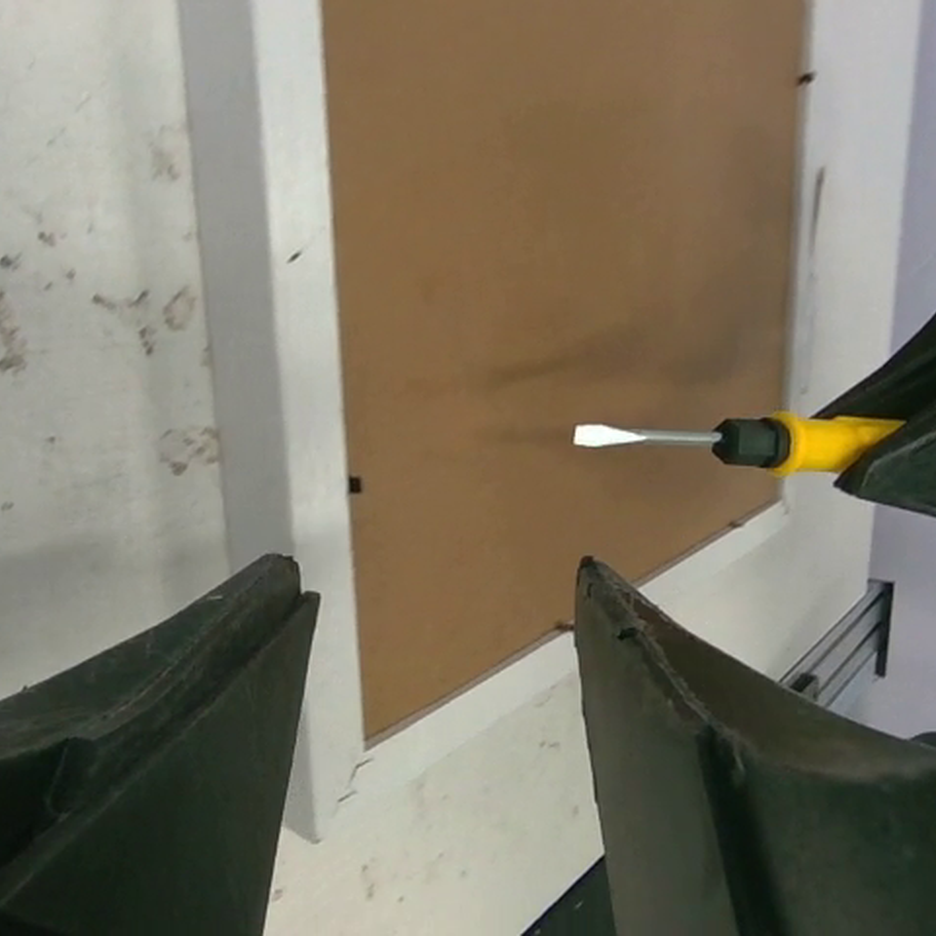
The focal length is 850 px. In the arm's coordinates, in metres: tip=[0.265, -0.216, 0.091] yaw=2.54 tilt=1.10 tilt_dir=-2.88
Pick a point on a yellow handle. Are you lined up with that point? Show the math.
Yellow handle: at (829, 439)
Where the gripper would land if lowered straight down: (179, 519)
Error right in the picture ~ 0.146 m
Error up in the picture ~ 0.015 m
Picture right, in the arm's axes = (cos(yaw), sin(yaw)) = (cos(2.54), sin(2.54)) = (-0.824, 0.566)
Picture up, in the arm's axes = (-sin(yaw), cos(yaw)) = (-0.566, -0.824)
Move = error right * picture right + error up * picture up = 0.146 * (-0.824, 0.566) + 0.015 * (-0.566, -0.824) = (-0.129, 0.070) m
Goal = tip + move = (0.265, -0.216) + (-0.129, 0.070) = (0.136, -0.146) m
Distance to move = sqrt((-0.129)**2 + 0.070**2) = 0.147 m
Lined up (within 0.02 m)? 0.147 >= 0.02, so no
